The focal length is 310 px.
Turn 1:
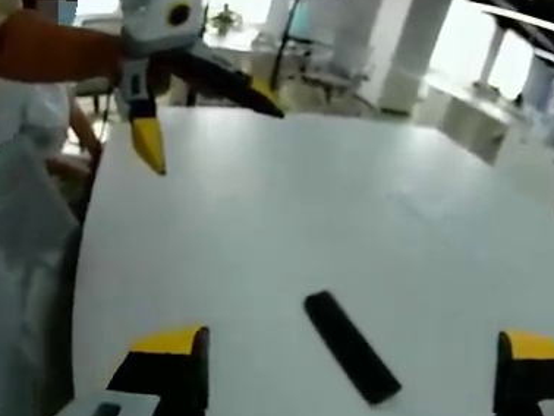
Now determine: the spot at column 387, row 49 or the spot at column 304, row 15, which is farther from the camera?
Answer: The spot at column 387, row 49
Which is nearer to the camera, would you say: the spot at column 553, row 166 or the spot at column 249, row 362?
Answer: The spot at column 249, row 362
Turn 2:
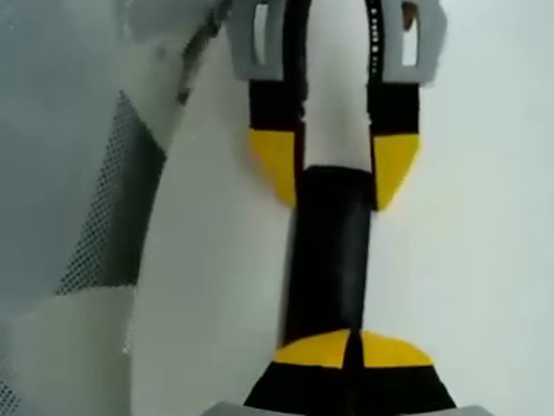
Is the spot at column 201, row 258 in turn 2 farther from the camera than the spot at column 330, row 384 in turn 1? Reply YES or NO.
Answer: NO
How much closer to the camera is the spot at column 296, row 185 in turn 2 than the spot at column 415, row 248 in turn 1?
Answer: 12.7 inches
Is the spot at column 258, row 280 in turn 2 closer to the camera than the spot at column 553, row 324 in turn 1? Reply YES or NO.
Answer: YES
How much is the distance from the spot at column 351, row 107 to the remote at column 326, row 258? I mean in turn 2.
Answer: 3.7 inches
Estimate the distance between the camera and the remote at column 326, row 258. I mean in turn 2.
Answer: 5.8 inches
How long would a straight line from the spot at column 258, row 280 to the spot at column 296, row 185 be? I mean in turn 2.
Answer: 2.2 inches
